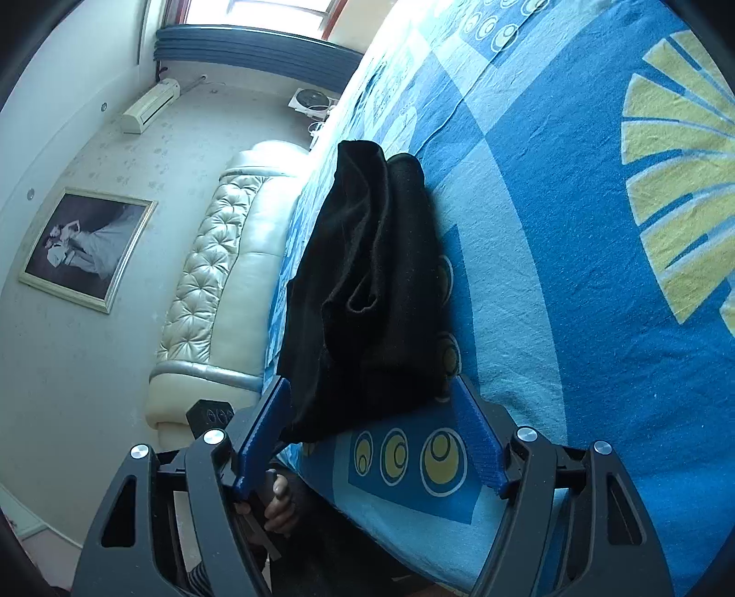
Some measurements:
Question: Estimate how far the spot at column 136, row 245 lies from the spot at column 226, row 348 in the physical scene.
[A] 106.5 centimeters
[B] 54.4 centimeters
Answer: A

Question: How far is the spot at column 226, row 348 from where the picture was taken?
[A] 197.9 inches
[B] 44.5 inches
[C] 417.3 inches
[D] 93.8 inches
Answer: B

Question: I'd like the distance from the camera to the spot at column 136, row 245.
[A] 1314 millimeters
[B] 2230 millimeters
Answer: A

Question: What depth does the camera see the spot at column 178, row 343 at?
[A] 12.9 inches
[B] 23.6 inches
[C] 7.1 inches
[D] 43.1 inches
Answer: D

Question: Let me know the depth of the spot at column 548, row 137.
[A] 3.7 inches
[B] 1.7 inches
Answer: A

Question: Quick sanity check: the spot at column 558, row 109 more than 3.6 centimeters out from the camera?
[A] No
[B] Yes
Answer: B

